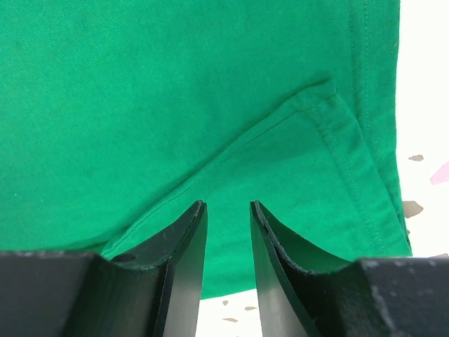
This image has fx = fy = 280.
how far forward must the claw go to be level with the fabric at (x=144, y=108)
(Unit: cm)
5.2cm

Which way, and how far, should the hand shift sideways to be centered on the fabric? (Unit: cm)
left 5.0cm

